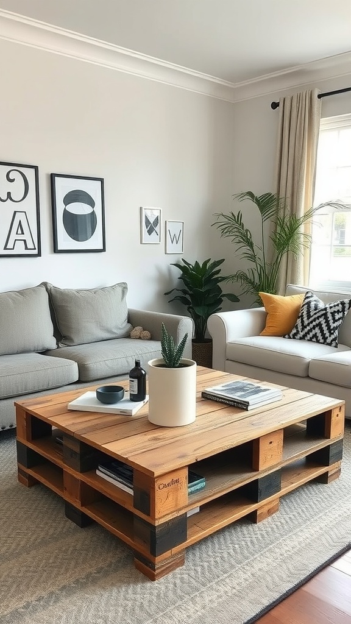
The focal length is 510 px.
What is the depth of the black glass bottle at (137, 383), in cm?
225.6
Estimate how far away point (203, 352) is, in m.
4.578
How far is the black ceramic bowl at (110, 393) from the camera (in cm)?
222.5
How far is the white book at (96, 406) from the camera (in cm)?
219.7
